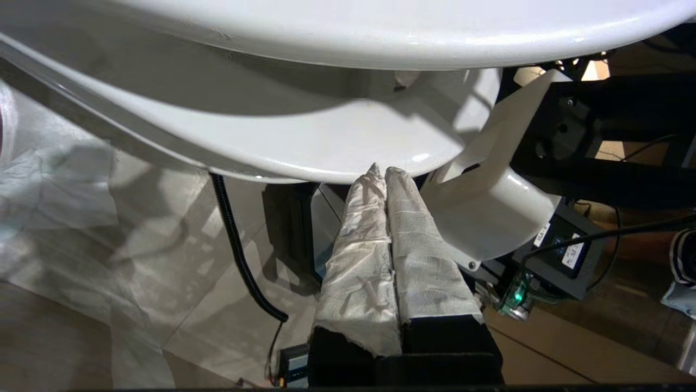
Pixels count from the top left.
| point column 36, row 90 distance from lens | 602 mm |
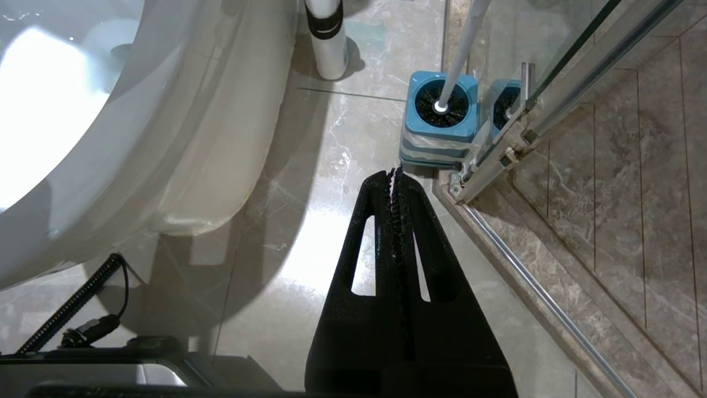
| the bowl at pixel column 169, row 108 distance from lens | 311 mm |
